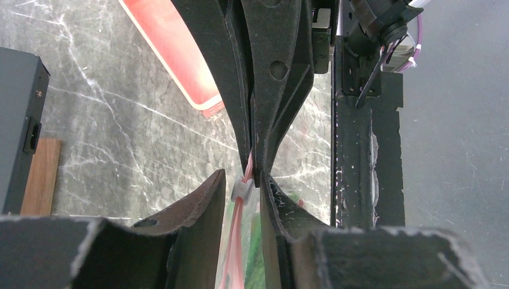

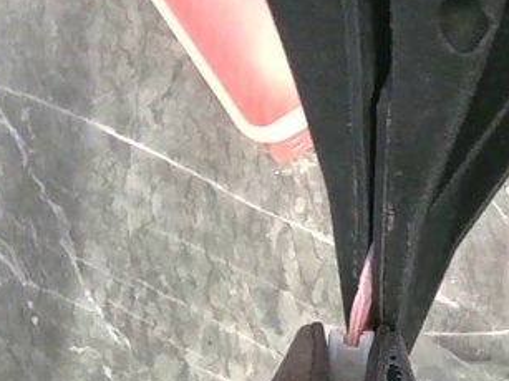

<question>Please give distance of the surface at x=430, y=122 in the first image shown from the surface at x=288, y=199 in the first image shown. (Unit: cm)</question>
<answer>48 cm</answer>
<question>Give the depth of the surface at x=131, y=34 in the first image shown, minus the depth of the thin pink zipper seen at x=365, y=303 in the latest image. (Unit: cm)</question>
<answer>34 cm</answer>
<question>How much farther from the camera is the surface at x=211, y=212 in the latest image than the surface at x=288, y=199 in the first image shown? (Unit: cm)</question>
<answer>36 cm</answer>
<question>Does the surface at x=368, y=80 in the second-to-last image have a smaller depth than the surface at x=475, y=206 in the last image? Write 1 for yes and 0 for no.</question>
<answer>0</answer>
